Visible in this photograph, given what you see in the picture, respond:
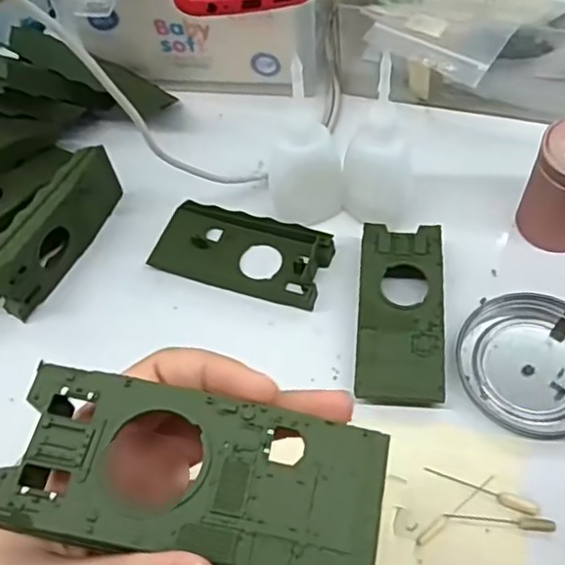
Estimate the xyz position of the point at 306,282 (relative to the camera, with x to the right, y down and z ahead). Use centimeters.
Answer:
(1.4, 0.1, 35.2)

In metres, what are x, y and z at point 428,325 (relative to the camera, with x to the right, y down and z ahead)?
(0.078, 0.023, 0.328)

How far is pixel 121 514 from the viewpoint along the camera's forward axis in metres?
0.17

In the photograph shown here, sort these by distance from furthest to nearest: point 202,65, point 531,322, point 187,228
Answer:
1. point 202,65
2. point 187,228
3. point 531,322

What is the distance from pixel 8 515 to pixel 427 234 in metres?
0.26

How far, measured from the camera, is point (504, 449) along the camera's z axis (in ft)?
1.00

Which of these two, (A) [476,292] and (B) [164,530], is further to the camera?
(A) [476,292]

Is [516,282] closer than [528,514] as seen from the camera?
No

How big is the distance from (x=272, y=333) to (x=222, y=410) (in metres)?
0.17

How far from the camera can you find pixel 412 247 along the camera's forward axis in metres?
0.35

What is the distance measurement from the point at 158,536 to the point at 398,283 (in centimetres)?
21.2

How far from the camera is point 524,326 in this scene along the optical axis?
1.112 ft

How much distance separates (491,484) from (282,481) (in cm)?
16.4

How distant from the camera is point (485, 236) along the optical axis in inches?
14.68

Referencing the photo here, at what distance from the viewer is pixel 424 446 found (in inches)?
12.16

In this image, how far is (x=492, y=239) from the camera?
37.1cm

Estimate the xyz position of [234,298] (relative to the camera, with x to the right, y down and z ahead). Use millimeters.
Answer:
(-28, 10, 370)

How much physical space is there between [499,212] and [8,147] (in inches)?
12.19

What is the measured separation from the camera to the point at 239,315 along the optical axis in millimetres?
363

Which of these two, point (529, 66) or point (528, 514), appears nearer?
point (528, 514)

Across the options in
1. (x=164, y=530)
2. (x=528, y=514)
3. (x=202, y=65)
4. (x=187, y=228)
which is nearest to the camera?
(x=164, y=530)

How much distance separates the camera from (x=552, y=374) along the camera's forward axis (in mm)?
323

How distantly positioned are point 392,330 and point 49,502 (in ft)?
0.67
